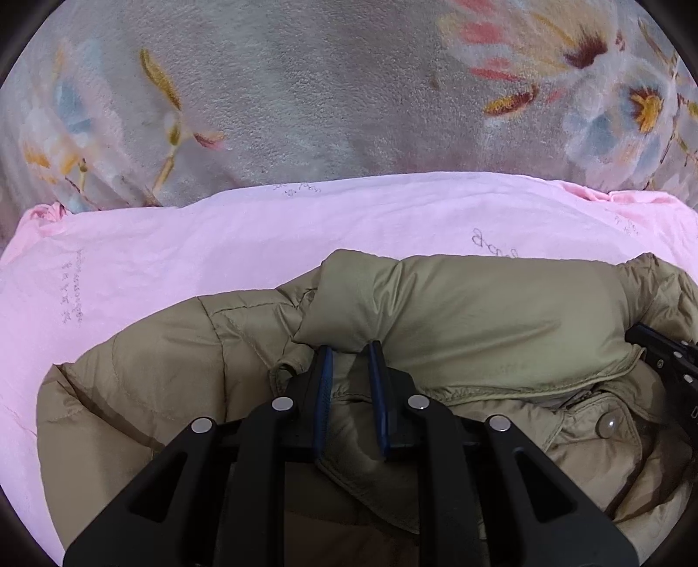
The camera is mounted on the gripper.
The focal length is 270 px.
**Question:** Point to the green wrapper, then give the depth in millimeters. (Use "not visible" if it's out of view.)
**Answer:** not visible

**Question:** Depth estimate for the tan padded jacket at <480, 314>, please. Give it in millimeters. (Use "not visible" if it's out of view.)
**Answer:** 93 mm

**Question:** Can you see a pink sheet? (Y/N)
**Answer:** Y

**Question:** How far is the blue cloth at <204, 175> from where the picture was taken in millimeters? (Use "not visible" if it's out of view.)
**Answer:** not visible

